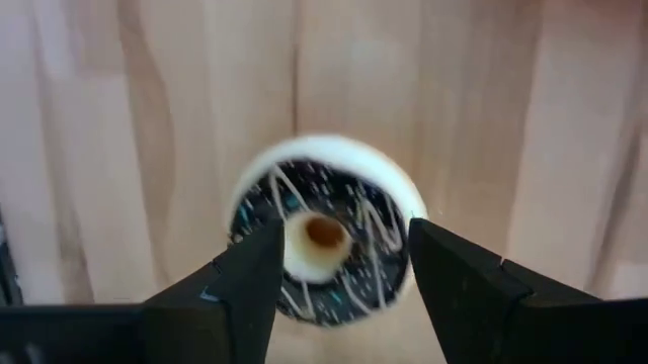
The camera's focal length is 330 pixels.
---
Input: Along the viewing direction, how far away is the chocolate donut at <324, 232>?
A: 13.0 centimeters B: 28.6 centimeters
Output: A
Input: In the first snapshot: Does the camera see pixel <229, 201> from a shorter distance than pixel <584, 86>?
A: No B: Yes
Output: A
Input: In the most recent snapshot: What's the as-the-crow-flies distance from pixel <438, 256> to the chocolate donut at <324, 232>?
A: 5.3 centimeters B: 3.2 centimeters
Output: A
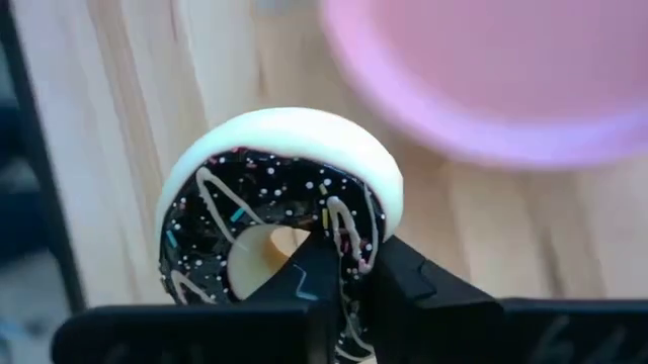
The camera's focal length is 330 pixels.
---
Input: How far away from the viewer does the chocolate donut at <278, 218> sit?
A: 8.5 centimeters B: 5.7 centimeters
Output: A
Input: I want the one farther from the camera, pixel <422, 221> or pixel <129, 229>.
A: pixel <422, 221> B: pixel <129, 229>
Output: B
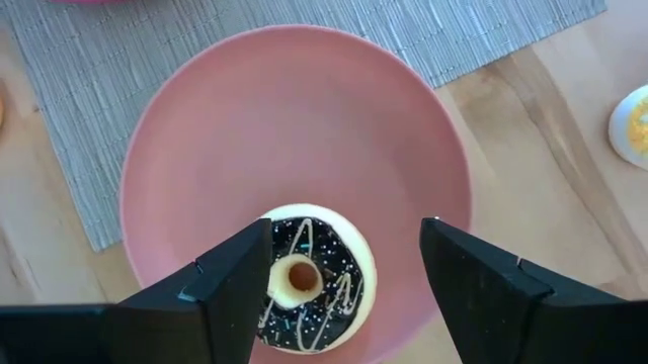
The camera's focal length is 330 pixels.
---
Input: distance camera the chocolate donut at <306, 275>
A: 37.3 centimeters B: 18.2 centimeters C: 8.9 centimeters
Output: B
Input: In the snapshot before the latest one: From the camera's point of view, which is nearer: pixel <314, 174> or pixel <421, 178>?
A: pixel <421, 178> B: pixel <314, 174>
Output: B
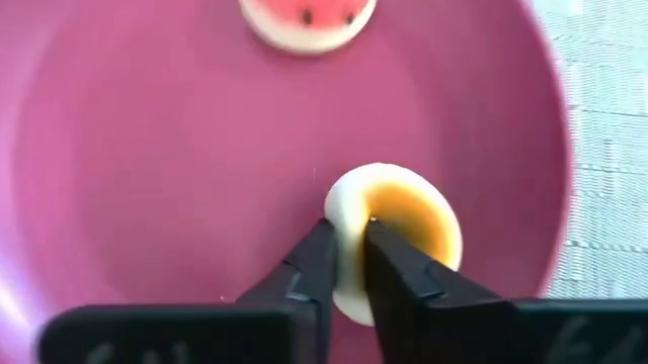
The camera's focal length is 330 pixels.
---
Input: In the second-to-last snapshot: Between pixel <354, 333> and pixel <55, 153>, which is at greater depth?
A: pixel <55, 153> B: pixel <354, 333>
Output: A
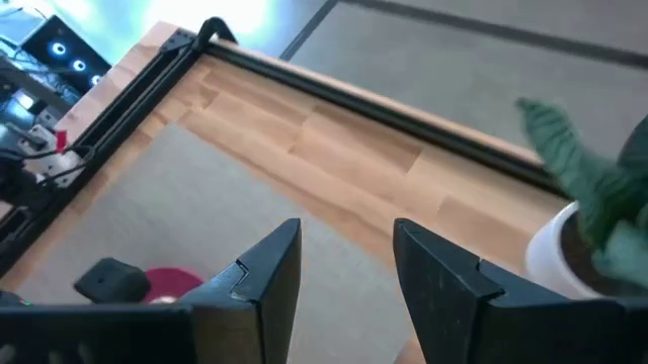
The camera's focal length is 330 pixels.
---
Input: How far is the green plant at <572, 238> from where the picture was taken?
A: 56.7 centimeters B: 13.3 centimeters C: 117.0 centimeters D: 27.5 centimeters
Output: D
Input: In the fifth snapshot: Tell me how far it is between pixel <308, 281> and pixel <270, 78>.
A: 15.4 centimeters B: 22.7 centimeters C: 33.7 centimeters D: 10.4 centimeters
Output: C
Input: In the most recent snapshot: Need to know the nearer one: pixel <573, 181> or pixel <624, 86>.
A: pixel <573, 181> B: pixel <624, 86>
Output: A
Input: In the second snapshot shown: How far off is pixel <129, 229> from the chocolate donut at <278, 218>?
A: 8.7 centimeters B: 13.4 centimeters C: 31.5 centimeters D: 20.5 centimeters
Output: D
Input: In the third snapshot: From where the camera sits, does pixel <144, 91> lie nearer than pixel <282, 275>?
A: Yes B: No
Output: B
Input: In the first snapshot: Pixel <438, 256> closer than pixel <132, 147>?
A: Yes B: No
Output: A
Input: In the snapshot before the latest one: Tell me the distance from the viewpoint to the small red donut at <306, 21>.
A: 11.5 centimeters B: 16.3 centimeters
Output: A
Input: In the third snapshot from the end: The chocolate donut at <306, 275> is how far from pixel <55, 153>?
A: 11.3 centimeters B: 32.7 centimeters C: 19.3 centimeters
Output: C
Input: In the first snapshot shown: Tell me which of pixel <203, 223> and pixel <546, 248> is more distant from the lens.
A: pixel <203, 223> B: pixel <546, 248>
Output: A
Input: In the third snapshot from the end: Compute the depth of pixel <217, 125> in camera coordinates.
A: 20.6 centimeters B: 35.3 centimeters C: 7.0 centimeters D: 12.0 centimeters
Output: A
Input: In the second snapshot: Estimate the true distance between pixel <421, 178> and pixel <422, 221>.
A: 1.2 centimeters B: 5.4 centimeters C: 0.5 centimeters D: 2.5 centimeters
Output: D
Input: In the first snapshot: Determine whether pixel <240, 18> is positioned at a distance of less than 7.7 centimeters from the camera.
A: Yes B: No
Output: B
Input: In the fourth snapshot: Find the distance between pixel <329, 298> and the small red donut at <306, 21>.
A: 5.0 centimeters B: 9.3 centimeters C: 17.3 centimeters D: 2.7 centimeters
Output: B
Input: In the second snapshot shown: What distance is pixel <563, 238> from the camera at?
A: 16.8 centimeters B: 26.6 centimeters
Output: A
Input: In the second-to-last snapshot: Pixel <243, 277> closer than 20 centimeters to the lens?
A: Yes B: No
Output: A
